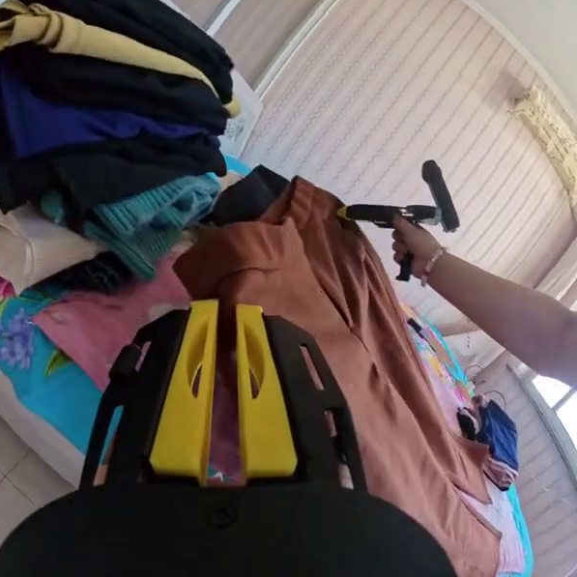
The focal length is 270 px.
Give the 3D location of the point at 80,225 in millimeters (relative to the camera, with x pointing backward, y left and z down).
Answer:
(-205, 196, -64)

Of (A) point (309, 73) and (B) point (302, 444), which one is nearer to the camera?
(B) point (302, 444)

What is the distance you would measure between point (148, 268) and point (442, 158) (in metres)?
2.05

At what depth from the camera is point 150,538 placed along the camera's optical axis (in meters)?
0.03

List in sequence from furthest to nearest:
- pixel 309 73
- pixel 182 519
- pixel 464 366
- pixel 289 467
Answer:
1. pixel 464 366
2. pixel 309 73
3. pixel 289 467
4. pixel 182 519

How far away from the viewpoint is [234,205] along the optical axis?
0.51 metres

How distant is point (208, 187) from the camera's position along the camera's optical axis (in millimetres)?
342

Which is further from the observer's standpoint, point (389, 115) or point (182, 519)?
point (389, 115)

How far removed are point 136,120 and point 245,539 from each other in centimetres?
29.4

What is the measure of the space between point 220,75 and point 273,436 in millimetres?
337

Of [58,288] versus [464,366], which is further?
[464,366]

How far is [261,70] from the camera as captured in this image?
1.64 meters

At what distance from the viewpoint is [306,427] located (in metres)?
0.07

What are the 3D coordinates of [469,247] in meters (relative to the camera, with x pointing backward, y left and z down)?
(-1.898, -1.429, -0.319)

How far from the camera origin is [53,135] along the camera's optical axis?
0.437 feet

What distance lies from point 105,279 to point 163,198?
0.361 feet

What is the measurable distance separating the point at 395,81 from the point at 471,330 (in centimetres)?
197.2

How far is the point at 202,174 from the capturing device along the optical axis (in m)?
0.34

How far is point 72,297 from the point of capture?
0.23m

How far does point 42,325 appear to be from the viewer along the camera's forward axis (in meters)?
0.19

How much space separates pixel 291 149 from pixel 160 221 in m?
1.80

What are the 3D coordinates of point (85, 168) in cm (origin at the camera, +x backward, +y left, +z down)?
(-17.0, 16.3, -10.5)

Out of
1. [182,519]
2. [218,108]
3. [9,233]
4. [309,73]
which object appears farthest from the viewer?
[309,73]
